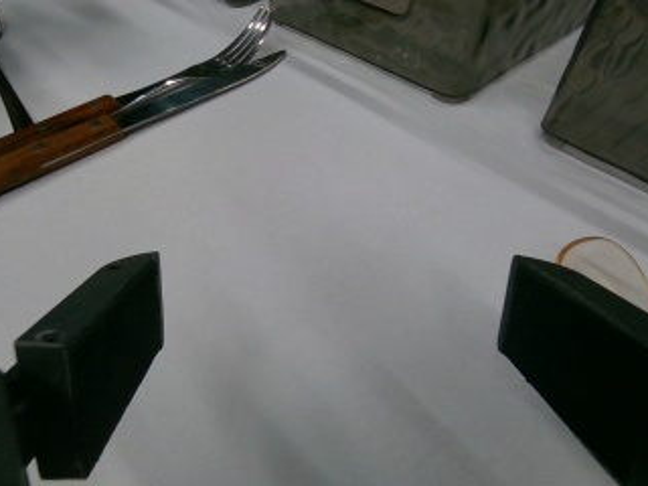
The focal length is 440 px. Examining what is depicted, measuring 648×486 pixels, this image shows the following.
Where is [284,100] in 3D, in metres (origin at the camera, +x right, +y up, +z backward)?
(-0.021, 0.074, -0.228)

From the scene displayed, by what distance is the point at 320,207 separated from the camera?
178 mm

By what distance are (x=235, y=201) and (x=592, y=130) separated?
146mm

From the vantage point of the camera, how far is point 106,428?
0.223ft

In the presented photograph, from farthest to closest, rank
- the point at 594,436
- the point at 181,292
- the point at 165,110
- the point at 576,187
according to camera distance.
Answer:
the point at 165,110
the point at 576,187
the point at 181,292
the point at 594,436

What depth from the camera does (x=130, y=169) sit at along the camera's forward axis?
196 mm

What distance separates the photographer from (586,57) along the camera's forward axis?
0.17 metres

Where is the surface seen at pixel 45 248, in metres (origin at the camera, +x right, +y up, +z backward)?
(-0.112, -0.002, -0.167)

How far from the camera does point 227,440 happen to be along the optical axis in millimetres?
121

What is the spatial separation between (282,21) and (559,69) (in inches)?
6.39

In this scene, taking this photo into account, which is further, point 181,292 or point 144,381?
point 181,292

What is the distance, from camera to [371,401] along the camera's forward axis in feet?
0.42

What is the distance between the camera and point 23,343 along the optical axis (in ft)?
0.19

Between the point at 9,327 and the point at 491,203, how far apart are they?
0.18 metres

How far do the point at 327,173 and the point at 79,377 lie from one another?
0.14m

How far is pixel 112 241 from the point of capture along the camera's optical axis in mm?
168

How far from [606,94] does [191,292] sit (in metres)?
0.17

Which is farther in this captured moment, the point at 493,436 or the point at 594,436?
the point at 493,436

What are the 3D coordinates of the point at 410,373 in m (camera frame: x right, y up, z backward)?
(0.025, -0.039, -0.133)

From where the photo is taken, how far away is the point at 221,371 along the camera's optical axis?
13.4cm

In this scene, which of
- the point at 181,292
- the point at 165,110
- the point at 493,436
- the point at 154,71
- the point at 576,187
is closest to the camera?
the point at 493,436

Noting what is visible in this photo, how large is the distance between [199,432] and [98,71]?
0.23 meters
